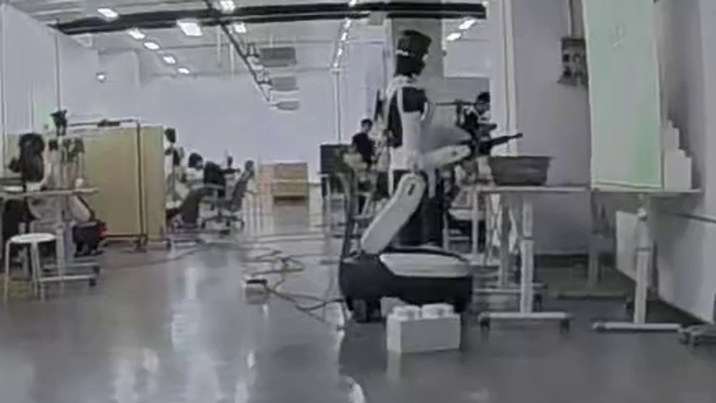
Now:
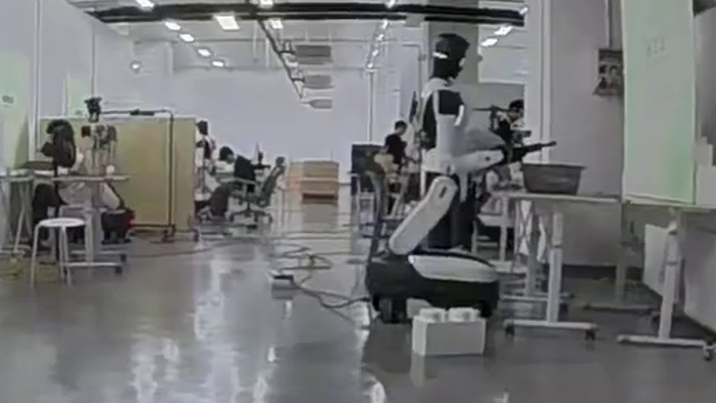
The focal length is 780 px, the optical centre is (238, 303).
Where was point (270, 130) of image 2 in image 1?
[238, 135]
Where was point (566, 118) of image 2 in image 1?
[531, 109]
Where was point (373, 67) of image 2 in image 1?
[337, 67]
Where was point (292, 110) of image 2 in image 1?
[259, 113]
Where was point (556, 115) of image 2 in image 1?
[522, 107]
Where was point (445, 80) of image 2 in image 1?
[409, 76]
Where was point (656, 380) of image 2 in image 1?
[633, 366]
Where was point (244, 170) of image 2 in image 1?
[214, 176]
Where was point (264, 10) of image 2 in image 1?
[227, 15]
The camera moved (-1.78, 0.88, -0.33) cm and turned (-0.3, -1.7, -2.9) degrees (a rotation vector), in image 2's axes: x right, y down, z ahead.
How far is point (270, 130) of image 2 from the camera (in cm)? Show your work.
In image 1: (238, 135)
Lens distortion: small
Corrected for the turn = (238, 135) rotated by (0.3, 1.7, 2.9) degrees = (270, 131)
Shift in y = 131 - 130 = 1 px, too small to triangulate
Depth by eye ≈ 726.4 cm
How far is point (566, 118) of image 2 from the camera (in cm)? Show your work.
In image 1: (531, 109)
Lens distortion: too large to triangulate
Depth by eye ≈ 536.0 cm
